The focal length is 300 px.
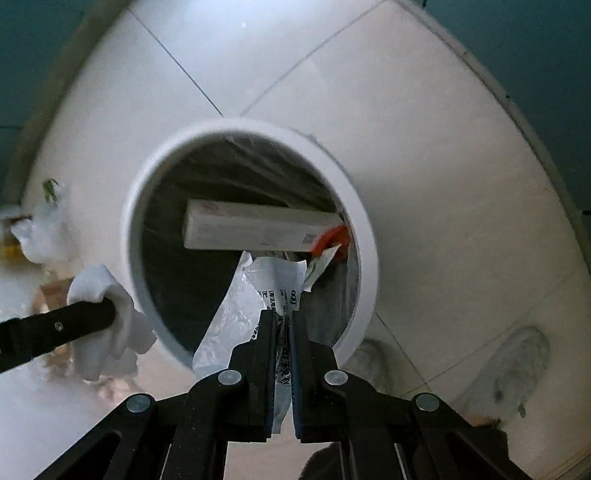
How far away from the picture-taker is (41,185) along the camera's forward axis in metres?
0.684

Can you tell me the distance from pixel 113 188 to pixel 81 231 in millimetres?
185

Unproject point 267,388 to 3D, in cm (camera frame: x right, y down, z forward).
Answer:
(-0.8, 4.4, 7.9)

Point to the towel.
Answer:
(91, 349)

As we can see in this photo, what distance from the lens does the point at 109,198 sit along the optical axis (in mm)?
575

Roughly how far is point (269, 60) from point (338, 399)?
0.500 metres

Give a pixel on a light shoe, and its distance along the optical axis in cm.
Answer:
(518, 364), 38.3 cm

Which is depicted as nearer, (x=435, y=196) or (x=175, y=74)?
(x=435, y=196)

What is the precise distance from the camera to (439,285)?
1.342 feet

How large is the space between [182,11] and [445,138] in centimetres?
57.8

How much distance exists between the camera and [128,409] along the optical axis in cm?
6.2

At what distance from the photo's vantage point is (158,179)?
0.241 metres

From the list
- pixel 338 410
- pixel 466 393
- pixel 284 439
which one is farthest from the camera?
pixel 284 439

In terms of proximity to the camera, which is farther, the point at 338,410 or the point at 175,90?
the point at 175,90

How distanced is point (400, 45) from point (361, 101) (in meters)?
0.119

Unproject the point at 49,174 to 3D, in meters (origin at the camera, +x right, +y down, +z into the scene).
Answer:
(-0.751, -0.206, 0.659)

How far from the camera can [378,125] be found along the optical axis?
1.313 ft

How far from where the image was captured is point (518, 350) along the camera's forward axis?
0.382m

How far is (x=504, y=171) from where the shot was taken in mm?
352
